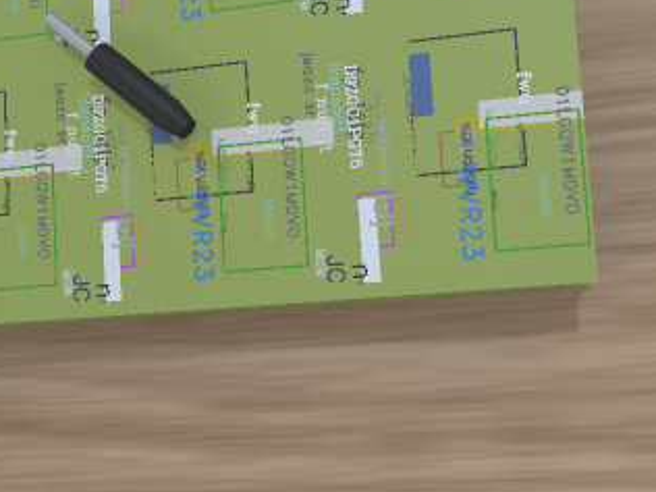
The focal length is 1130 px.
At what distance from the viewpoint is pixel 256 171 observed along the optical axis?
0.927 feet

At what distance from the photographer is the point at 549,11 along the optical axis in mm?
271

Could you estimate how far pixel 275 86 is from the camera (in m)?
0.283

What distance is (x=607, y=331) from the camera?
11.17 inches

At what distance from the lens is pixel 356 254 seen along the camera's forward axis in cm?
27.6

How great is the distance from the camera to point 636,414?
0.921 ft

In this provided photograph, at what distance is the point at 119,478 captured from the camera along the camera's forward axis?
30.7 cm

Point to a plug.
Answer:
(127,82)
